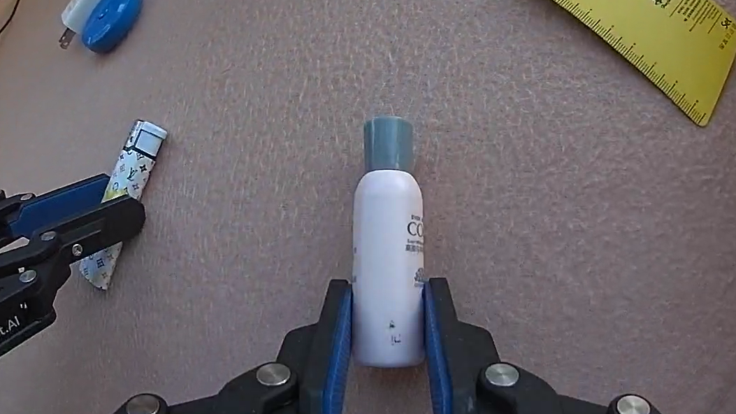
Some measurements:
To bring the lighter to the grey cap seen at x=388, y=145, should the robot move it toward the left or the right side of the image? Right
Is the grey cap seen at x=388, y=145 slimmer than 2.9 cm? Yes
